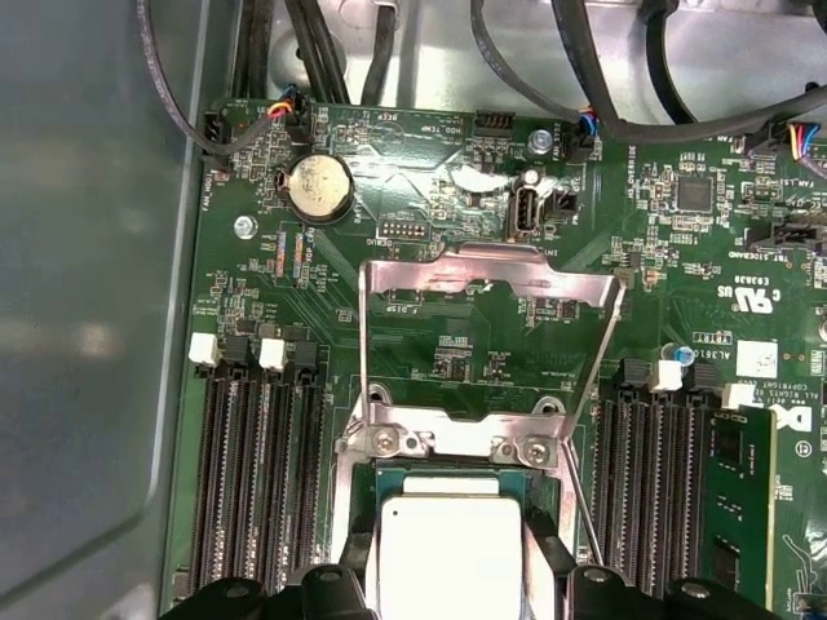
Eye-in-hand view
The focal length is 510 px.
Question: would the coin battery at (319, 187) be more than 10 mm across
[1] Yes [2] No
Answer: 1

Question: Report the point-to-point distance between the coin battery at (319, 187) and the memory card at (739, 505).
[1] 90 mm [2] 153 mm [3] 261 mm
Answer: 2

Question: What is the distance between the camera and the coin battery at (319, 187)?
[1] 77 mm [2] 163 mm [3] 736 mm [4] 346 mm
Answer: 2

